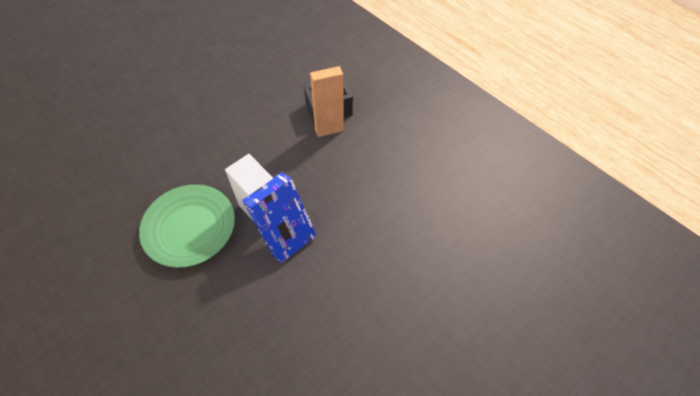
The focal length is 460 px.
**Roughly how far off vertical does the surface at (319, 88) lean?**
0°.

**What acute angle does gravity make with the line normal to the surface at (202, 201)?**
26°.

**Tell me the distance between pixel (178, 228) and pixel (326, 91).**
34.7 cm.

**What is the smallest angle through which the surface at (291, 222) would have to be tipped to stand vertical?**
23°.

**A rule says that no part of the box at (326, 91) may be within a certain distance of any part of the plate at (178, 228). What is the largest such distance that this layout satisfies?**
21.5 cm.

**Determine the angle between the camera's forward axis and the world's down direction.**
32°.

